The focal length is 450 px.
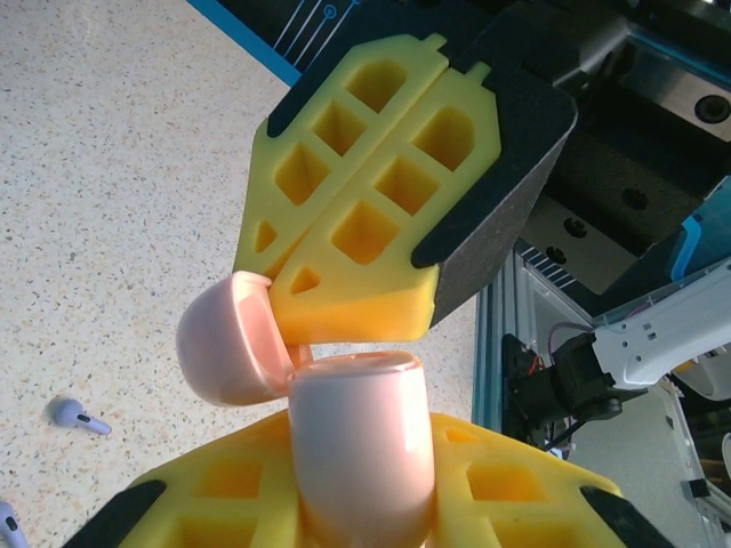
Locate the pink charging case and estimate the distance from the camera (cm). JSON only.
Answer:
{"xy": [360, 445], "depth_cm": 5.6}

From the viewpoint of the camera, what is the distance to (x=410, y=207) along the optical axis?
88 mm

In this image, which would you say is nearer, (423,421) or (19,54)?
(423,421)

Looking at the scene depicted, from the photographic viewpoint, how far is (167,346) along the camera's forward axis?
33.6 centimetres

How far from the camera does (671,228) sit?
0.100 m

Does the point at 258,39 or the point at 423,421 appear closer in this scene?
the point at 423,421

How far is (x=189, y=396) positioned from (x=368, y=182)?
11.70 inches

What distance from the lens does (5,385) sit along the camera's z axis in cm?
26.4

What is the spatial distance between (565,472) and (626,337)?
0.448 m

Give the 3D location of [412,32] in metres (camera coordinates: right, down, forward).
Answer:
(0.009, -0.048, 0.088)

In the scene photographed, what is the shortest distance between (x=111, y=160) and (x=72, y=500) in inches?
10.57

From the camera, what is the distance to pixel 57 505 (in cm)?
25.3

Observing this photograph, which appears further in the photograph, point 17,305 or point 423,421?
point 17,305

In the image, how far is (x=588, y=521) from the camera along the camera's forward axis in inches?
2.16

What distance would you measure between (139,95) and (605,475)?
766 mm

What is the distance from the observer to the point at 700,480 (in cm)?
79.0

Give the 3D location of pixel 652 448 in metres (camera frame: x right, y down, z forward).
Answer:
(0.503, 0.306, 0.771)

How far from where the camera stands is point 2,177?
322mm
